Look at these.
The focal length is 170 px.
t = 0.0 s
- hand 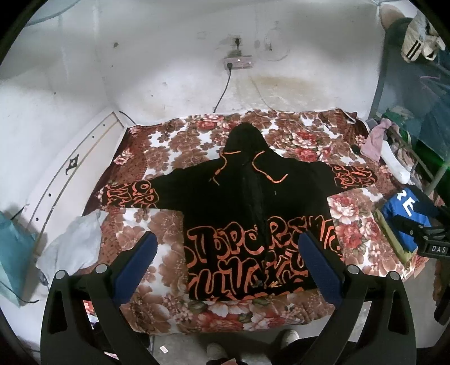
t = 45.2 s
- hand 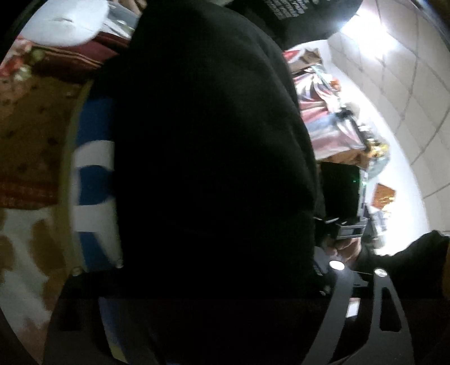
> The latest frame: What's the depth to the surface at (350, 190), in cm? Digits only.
24.8
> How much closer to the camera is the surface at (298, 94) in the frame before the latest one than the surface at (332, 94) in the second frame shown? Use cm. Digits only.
88.0
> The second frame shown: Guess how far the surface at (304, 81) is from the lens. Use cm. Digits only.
222.2
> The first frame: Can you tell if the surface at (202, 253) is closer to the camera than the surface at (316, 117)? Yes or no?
yes
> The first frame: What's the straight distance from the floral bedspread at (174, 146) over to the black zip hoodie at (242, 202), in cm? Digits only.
59.2
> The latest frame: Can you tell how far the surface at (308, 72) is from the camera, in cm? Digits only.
221.3
